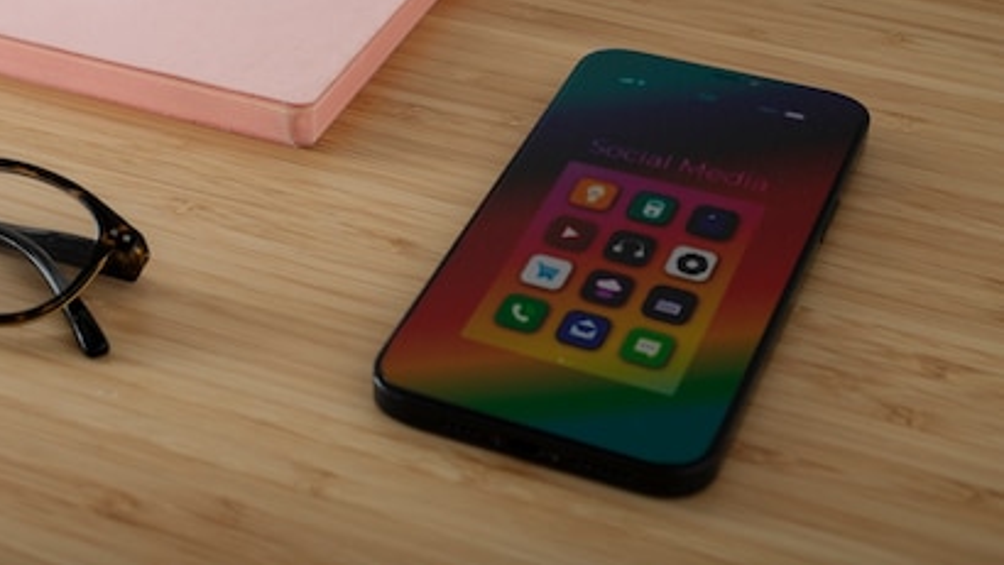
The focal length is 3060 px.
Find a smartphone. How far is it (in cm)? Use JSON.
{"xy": [625, 272], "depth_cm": 75.9}
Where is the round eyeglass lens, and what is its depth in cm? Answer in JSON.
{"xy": [1, 240], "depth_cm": 79.6}
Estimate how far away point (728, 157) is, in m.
0.801
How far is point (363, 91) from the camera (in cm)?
85.7
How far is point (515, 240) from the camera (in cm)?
77.5
